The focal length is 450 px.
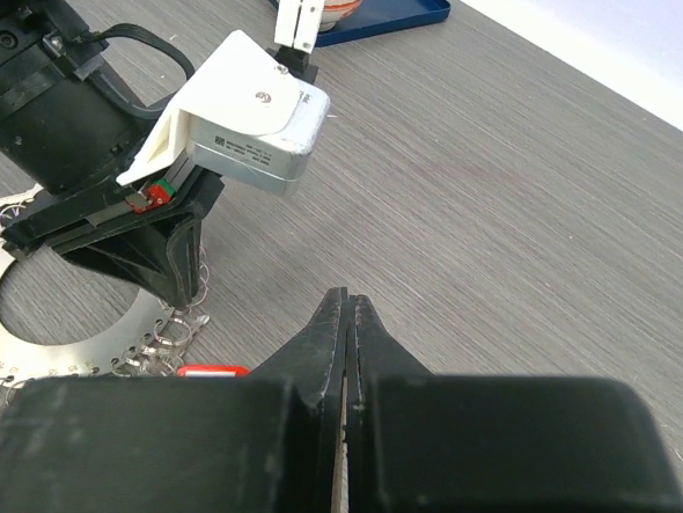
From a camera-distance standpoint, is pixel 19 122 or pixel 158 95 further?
pixel 158 95

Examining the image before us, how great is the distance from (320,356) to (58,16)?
0.163 metres

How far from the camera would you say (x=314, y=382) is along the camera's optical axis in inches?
2.99

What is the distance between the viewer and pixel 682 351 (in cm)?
34.5

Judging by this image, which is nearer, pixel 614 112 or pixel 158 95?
pixel 158 95

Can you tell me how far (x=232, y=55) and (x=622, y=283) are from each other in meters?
0.364

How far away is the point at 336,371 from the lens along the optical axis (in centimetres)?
8.4

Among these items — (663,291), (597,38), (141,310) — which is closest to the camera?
(141,310)

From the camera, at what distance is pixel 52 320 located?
11.41 inches

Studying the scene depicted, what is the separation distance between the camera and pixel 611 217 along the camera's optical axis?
0.417 metres

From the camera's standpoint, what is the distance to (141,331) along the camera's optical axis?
29.4 cm

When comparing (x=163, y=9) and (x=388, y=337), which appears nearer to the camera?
(x=388, y=337)

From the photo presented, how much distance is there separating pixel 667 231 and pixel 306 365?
46.0cm

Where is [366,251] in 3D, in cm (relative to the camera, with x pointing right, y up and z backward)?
(2.0, 0.4, -35.4)

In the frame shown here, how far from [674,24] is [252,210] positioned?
51.2cm

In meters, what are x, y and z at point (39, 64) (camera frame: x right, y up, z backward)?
(-0.108, 0.069, -0.163)

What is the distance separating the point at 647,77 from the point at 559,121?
0.155 metres

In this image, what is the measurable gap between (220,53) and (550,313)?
303 millimetres

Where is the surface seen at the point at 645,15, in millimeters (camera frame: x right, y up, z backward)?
(349, 277, -502)

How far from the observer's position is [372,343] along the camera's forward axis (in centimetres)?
9.9

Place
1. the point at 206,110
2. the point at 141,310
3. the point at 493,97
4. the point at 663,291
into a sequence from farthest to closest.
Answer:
the point at 493,97
the point at 663,291
the point at 141,310
the point at 206,110

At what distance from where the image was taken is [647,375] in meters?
0.328

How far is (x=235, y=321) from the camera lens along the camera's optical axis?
0.307m
